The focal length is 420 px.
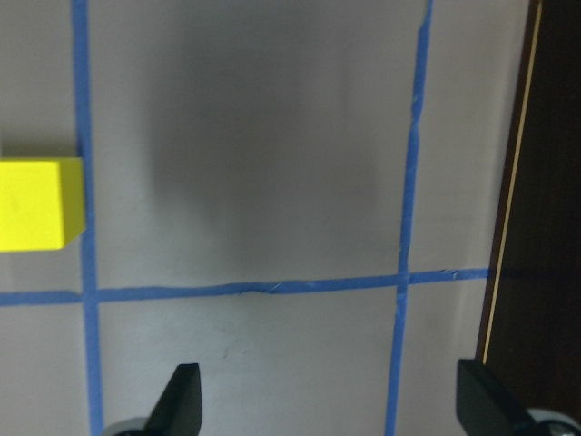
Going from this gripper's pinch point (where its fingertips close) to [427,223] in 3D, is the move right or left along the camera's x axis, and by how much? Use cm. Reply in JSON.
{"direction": "right", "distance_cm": 9.8}

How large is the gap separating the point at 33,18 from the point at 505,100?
0.34 m

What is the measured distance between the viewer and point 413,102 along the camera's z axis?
1.066ft

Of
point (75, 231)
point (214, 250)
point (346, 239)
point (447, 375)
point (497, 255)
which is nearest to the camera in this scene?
point (75, 231)

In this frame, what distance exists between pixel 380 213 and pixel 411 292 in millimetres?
76

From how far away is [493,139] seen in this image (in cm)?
34.7

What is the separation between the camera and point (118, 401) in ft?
1.03

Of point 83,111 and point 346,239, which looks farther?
point 346,239

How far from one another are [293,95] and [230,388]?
0.23 meters

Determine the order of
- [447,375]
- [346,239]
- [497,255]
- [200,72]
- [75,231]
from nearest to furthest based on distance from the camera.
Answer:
[75,231], [200,72], [346,239], [497,255], [447,375]

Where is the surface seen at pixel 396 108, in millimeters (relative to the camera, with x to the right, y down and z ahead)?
(79, -85, 323)

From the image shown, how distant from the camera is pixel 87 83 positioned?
272mm

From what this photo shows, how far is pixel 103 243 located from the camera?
0.29 m

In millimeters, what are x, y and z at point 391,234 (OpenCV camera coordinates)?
(80, 12, 342)

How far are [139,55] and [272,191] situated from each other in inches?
5.00

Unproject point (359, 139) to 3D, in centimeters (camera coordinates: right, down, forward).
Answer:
(5.1, -6.1, 32.1)

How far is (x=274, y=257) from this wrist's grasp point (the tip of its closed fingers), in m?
0.17

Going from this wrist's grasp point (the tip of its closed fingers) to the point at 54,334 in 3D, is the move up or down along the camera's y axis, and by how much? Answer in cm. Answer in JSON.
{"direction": "down", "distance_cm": 2.3}

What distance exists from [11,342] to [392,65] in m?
0.34

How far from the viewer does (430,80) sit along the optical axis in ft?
1.07

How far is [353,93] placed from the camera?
313 millimetres

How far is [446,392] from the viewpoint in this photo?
0.39 m

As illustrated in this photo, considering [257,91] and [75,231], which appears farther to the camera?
[257,91]

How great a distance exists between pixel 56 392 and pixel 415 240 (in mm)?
296

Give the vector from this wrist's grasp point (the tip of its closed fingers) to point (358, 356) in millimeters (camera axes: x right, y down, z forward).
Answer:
(43, 58, 196)

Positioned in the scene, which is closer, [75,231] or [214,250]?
[75,231]

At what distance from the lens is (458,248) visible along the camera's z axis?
0.36m
